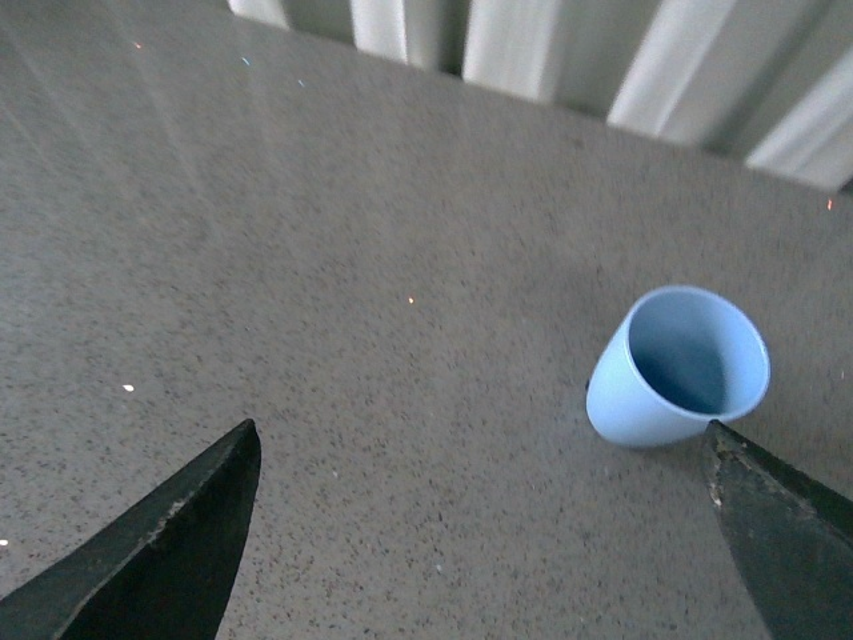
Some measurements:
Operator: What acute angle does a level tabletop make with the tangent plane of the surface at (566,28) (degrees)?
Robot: 87°
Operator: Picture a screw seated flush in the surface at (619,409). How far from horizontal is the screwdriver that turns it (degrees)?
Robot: 7°
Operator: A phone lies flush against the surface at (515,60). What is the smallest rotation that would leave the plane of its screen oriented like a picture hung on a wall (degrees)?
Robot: 7°
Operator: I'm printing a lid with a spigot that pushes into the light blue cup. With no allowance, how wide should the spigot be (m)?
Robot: 0.075 m
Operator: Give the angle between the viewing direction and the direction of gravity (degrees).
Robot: 30°
